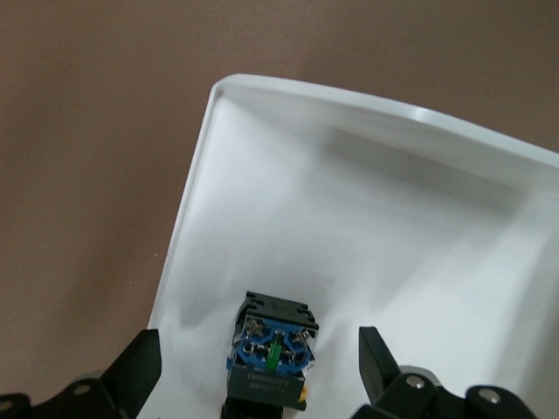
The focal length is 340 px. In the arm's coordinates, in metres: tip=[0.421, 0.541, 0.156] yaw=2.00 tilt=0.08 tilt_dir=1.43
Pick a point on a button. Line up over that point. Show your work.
Button: pixel (270, 350)
Going straight down, the gripper lands at: (259, 333)
Gap right in the image ≈ 0.004 m
Gap up in the image ≈ -0.001 m
Image right, in the arm's axes = (cos(yaw), sin(yaw)) = (cos(2.00), sin(2.00)) = (-0.416, 0.909)
Image up, in the arm's axes = (-sin(yaw), cos(yaw)) = (-0.909, -0.416)
Move = gap right × image right + gap up × image up = 0.004 × (-0.416, 0.909) + (-0.001) × (-0.909, -0.416) = (-0.001, 0.004) m
Goal = tip + move = (0.421, 0.541) + (-0.001, 0.004) = (0.420, 0.545) m
Length of the move = √((-0.001)² + 0.004²) = 0.004 m
Lined up before moving (within 0.02 m)? 0.004 < 0.02, so yes
